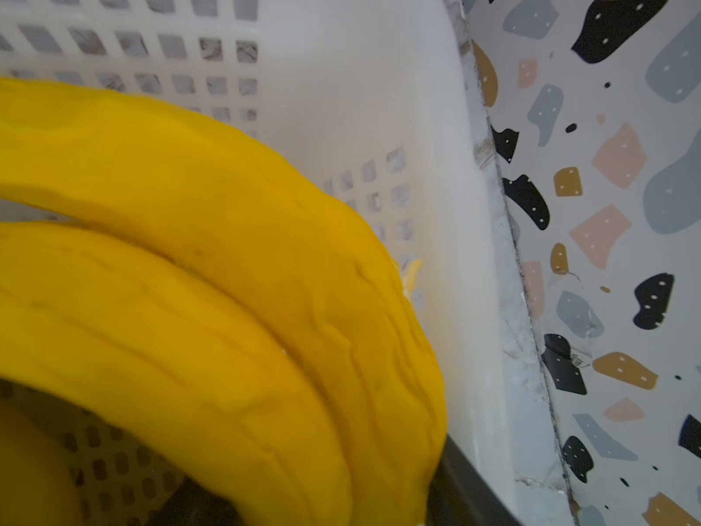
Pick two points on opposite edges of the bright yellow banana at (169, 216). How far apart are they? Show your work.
Actual size ≈ 12.9 cm
Edges: (4, 79), (443, 442)
Apparent size = √((443 - 4)² + (442 - 79)²) = 570 px
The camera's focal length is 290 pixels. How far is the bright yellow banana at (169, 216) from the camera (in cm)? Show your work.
Depth = focal length × actual size / apparent size = 290 × 12.9 / 570 = 6.6 cm
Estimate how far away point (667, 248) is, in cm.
18.6
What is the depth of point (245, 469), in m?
0.055
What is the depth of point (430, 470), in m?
0.068
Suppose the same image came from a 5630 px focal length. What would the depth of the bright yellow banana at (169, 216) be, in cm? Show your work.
Depth = focal length × actual size / apparent size = 5630 × 12.9 / 570 = 127.4 cm
